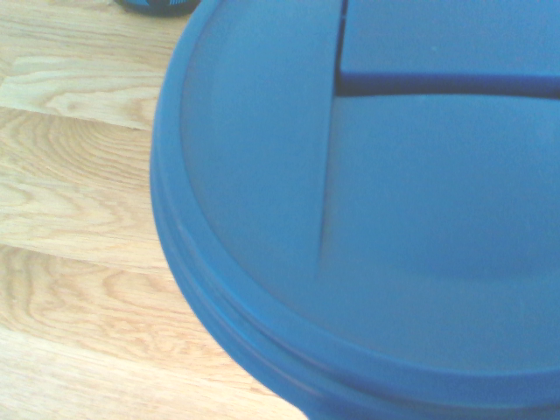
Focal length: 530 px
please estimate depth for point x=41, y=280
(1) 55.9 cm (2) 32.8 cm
(2) 32.8 cm
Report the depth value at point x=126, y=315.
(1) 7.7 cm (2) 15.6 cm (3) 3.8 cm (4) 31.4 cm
(4) 31.4 cm
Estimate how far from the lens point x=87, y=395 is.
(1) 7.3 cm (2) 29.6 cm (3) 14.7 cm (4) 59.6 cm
(2) 29.6 cm
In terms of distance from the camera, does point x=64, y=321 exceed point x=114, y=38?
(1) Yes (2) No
(2) No
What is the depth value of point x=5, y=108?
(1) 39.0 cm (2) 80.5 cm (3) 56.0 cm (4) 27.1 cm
(1) 39.0 cm
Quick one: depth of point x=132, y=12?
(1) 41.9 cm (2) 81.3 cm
(1) 41.9 cm
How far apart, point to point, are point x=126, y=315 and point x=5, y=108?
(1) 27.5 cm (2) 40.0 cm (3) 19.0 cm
(3) 19.0 cm
